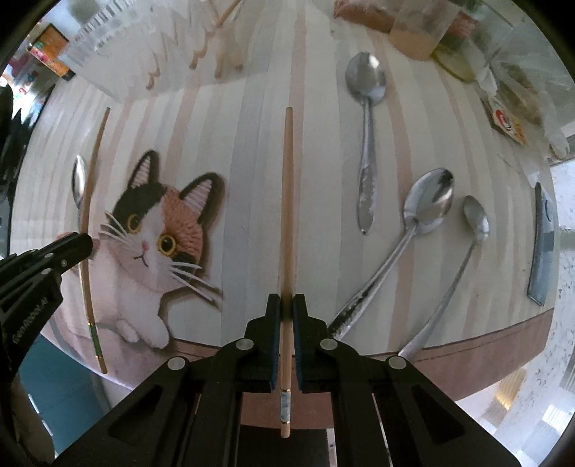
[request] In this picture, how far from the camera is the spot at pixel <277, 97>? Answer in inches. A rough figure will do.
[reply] Around 6 inches.
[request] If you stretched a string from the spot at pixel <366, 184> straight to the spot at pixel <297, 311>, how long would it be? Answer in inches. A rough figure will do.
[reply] It's about 4 inches.
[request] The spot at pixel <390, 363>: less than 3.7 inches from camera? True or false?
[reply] true
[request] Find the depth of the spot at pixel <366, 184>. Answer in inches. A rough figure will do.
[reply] The camera is 6 inches from the spot at pixel <366, 184>.
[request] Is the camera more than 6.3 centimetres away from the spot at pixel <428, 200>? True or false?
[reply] true
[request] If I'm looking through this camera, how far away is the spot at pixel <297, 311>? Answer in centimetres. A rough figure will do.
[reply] Maybe 10 centimetres.
